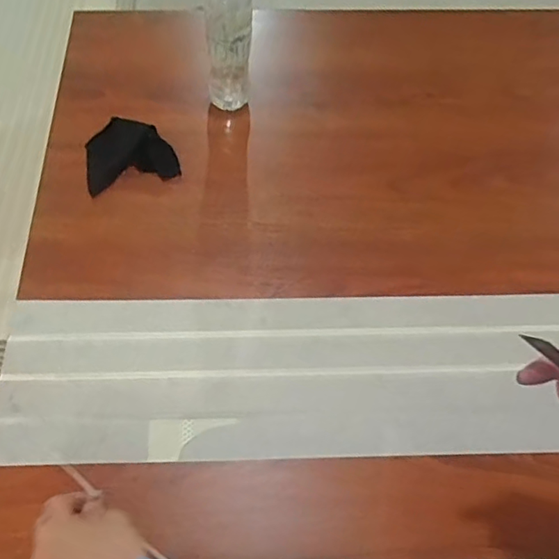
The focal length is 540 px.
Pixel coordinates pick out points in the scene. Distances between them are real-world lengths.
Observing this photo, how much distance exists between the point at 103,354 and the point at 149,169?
0.913ft

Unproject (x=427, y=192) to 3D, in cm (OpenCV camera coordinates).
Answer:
(20.1, -11.7, 77.3)

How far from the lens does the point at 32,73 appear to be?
176.6cm

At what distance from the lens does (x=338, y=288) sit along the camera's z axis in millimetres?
675

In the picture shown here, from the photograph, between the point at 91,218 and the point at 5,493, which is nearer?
the point at 5,493

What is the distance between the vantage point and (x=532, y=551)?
0.54 m

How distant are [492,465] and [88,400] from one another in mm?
433

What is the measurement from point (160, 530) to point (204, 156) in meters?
0.48

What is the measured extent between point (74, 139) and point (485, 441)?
66.1 centimetres

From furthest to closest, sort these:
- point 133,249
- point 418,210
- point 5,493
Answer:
1. point 418,210
2. point 133,249
3. point 5,493

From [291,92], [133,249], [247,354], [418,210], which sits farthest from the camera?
[291,92]

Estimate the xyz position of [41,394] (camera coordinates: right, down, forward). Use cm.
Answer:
(-26.2, 12.7, 57.1)

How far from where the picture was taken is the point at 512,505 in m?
0.55

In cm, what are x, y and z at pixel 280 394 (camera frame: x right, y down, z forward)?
(0.0, 12.8, 59.4)

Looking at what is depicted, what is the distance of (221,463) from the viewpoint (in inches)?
21.52

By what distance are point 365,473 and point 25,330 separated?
41.0 cm

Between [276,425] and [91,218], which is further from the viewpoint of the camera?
[91,218]

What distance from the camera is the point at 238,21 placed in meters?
0.73

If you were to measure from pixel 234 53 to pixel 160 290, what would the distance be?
1.138 feet

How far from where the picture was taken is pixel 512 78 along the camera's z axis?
0.91 metres

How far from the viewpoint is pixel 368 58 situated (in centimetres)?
90.9

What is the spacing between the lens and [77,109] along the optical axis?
2.678ft

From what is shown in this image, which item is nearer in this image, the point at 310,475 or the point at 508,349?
the point at 310,475
